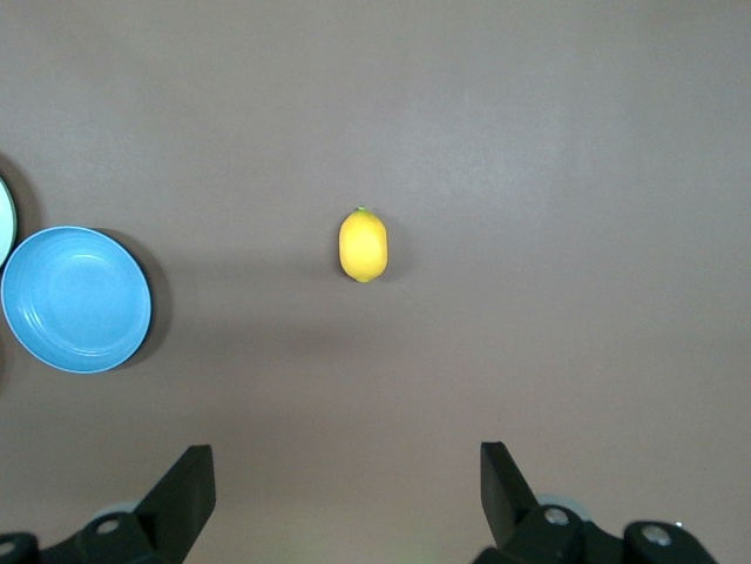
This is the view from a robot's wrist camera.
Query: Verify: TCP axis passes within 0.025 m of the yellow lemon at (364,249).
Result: No
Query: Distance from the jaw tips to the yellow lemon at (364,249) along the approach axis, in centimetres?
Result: I'd say 39.0 cm.
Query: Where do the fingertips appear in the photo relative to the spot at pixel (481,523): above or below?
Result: The fingertips appear above the spot at pixel (481,523) in the photo.
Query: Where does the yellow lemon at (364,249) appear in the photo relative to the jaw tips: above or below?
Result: In the photo, the yellow lemon at (364,249) is above the jaw tips.
